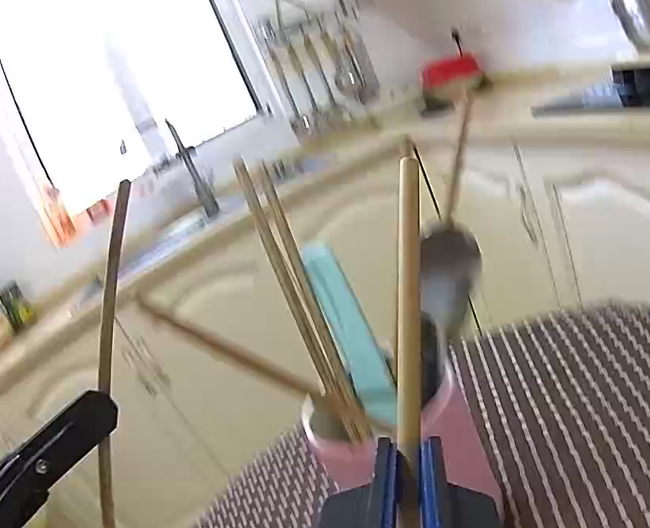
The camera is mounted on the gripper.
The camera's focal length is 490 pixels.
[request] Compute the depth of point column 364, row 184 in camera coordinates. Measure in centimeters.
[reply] I'd say 110.5 cm.
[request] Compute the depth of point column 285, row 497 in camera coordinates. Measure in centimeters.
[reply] I'd say 30.4 cm.
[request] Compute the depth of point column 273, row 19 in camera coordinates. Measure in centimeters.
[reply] I'd say 145.2 cm.
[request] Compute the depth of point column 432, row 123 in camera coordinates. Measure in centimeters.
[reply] I'd say 111.3 cm.
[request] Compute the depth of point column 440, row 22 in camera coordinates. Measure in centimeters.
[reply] I'd say 148.4 cm.
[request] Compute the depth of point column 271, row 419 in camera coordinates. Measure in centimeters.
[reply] I'd say 113.2 cm.
